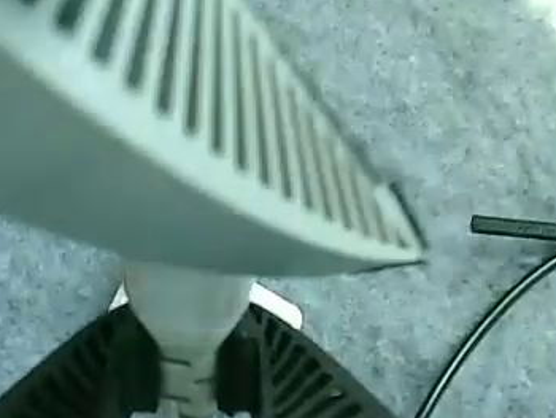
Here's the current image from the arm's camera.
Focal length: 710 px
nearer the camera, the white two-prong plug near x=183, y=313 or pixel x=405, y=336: the white two-prong plug near x=183, y=313
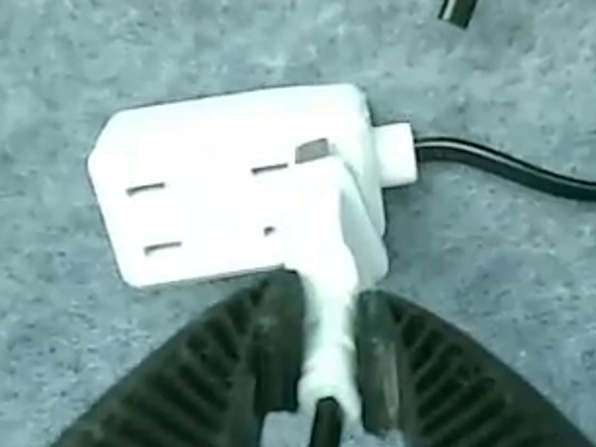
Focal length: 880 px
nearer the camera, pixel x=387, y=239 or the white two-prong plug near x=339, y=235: the white two-prong plug near x=339, y=235
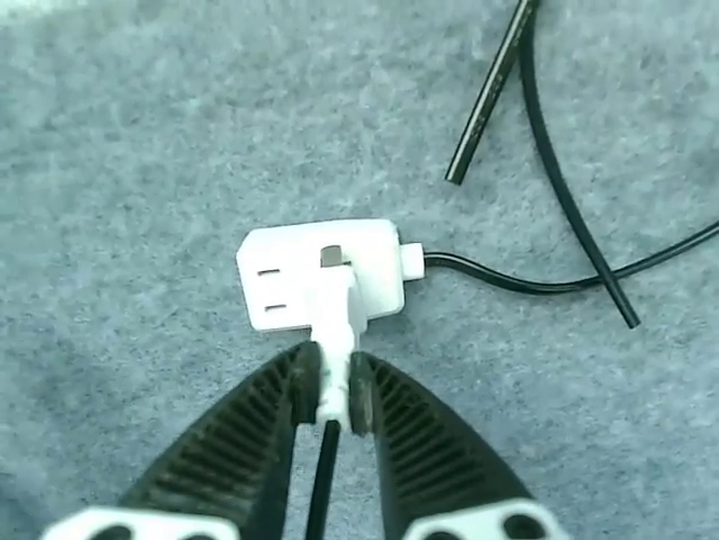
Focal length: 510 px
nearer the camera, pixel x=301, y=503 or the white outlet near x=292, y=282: the white outlet near x=292, y=282
